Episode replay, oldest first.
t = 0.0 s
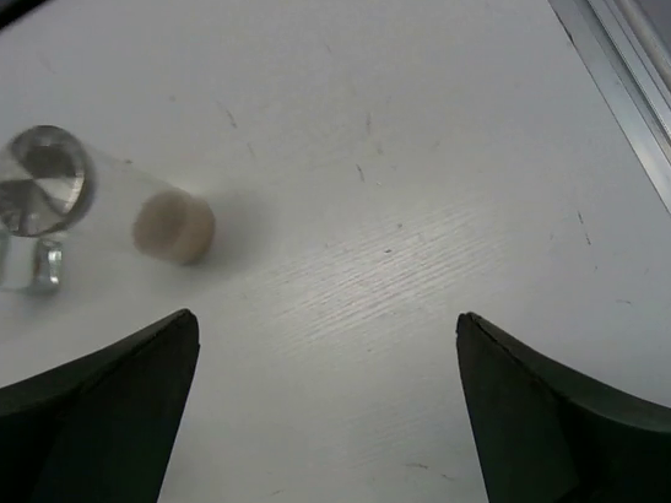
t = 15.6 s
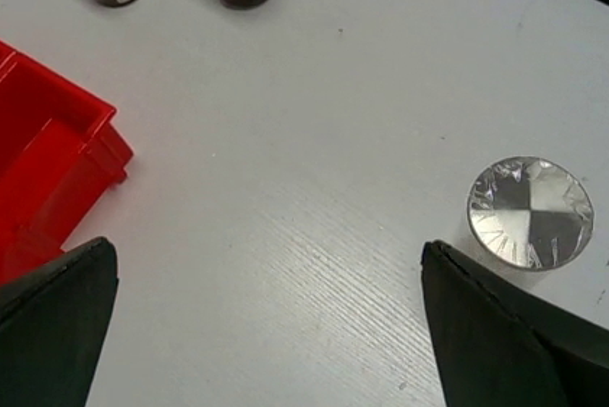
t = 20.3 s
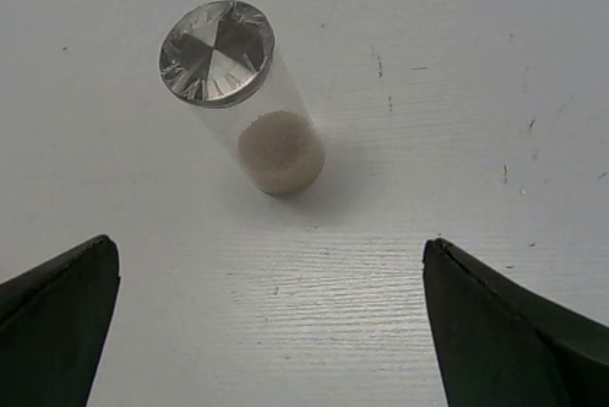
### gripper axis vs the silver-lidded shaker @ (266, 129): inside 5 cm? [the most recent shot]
no

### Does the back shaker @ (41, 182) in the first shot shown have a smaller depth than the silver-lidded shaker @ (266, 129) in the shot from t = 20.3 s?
yes

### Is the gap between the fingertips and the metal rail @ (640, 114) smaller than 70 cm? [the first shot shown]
yes

